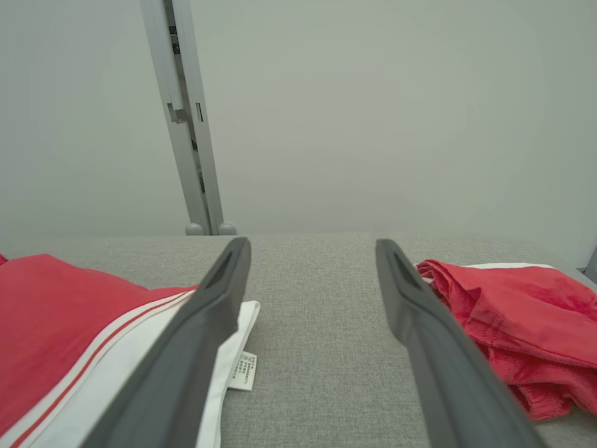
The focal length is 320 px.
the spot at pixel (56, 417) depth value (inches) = 7.2
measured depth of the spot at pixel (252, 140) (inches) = 25.4
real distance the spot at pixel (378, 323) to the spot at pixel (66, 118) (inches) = 27.7
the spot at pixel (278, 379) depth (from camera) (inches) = 8.8
